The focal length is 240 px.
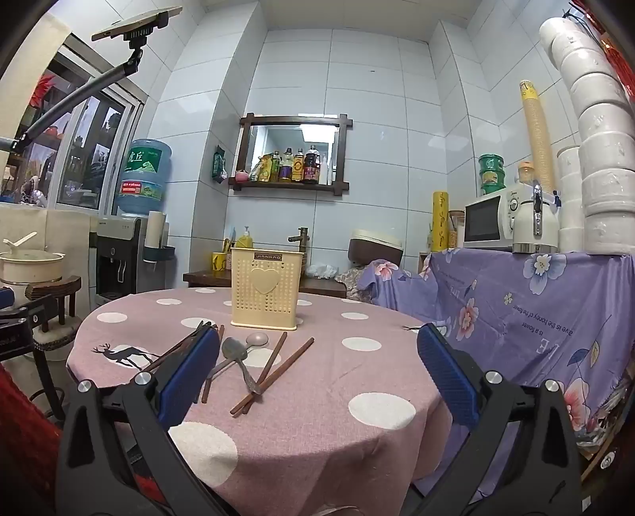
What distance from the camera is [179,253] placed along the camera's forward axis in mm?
1151

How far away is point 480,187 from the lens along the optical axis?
1089 mm

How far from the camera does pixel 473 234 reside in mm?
1017

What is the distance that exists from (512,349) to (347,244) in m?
1.158

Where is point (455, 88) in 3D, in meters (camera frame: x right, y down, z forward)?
(0.950, -1.168, 1.195)

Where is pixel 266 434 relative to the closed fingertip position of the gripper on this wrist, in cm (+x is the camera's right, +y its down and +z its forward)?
(-4.6, 11.7, 3.6)

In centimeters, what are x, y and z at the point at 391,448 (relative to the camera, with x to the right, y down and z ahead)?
(7.0, 18.5, 17.2)

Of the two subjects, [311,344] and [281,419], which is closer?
[281,419]

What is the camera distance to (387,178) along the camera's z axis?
150.8cm

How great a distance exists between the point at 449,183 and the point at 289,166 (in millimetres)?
1083

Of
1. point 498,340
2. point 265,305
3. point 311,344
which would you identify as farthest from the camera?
point 498,340

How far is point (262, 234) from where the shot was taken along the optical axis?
5.067ft

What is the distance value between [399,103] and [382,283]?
138.7 cm

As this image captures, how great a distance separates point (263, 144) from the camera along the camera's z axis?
5.071 feet

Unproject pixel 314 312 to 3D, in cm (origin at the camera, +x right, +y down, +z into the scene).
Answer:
(-0.9, 14.8, 63.1)

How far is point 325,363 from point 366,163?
1.443 m

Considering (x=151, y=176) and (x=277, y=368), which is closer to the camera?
(x=277, y=368)

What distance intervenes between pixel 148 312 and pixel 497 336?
0.931 m

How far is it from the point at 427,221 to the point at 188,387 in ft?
5.415

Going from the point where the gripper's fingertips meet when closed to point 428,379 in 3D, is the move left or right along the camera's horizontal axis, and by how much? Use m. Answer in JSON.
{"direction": "right", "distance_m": 0.147}

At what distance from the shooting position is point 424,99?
1.478m

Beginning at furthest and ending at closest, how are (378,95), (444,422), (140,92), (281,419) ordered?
(378,95) → (140,92) → (444,422) → (281,419)

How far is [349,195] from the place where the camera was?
4.990ft

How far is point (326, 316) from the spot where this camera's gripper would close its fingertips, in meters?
0.484

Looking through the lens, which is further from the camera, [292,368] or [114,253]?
[114,253]

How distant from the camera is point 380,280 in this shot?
1.009 metres

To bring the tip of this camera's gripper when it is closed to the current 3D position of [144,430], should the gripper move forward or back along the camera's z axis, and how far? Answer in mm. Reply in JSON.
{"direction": "back", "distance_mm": 90}
